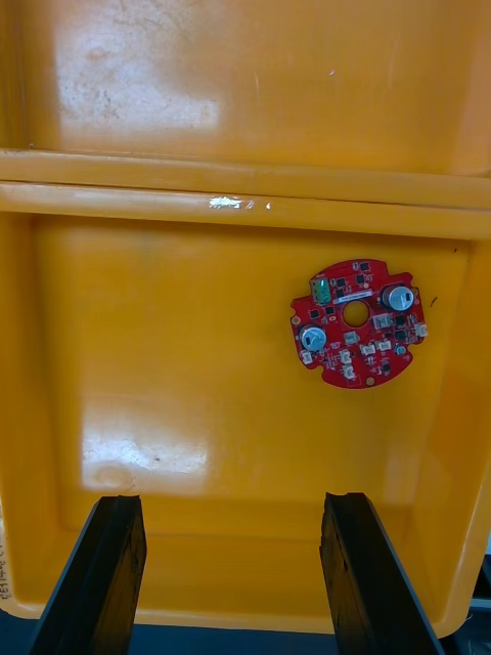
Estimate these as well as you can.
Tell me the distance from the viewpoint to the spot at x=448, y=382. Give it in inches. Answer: Roughly 11.6 in from the viewpoint.
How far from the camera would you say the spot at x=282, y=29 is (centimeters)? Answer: 23.8 cm from the camera.
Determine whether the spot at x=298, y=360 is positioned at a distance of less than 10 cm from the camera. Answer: no
